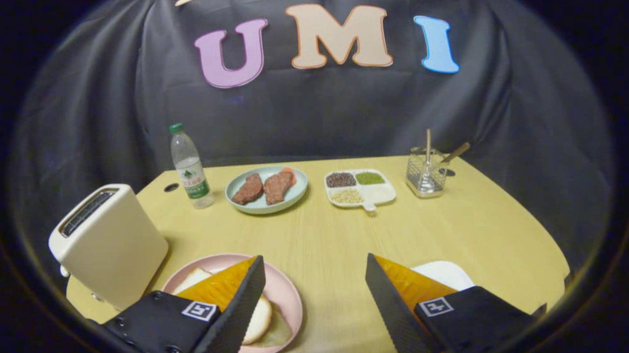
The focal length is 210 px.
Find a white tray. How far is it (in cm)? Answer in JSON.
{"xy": [378, 193], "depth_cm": 46.3}
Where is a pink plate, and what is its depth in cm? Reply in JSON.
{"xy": [280, 292], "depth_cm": 23.9}
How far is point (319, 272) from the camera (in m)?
0.288
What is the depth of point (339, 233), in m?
0.373
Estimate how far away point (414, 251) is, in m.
0.310
